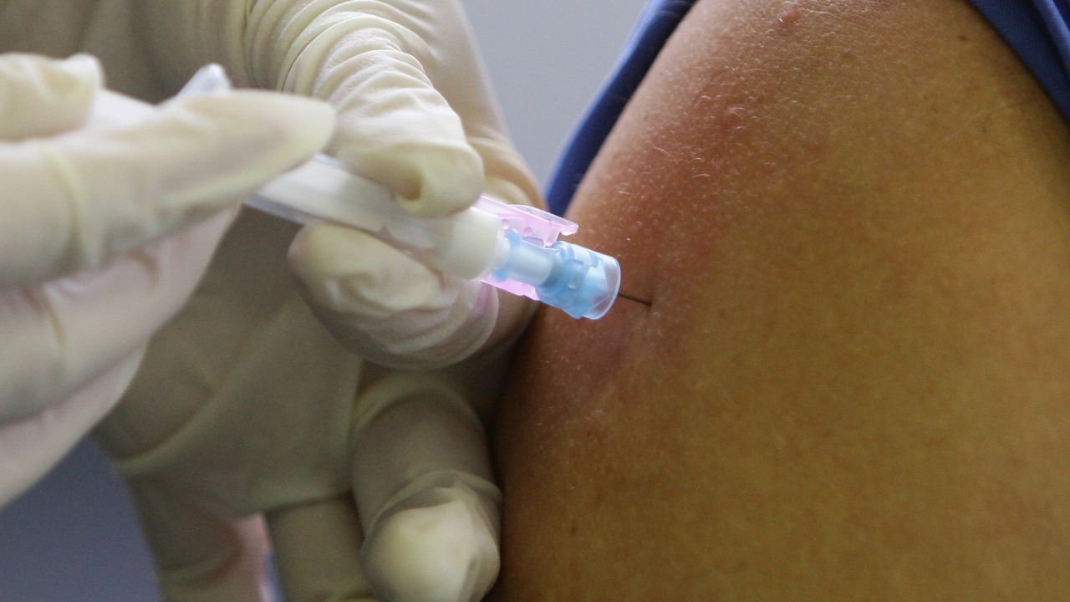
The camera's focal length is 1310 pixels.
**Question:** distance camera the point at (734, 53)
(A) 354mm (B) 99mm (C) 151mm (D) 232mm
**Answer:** D

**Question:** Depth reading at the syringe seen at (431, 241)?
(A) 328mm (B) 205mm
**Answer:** B

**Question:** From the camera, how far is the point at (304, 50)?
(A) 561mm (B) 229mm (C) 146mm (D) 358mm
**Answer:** B

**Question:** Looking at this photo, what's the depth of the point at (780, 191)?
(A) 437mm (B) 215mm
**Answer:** B

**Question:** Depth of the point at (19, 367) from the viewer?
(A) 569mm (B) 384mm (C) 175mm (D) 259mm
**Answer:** C

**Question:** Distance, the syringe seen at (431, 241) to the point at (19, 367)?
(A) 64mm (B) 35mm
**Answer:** A

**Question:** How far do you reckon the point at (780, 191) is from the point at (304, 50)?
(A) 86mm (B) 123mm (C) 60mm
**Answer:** A

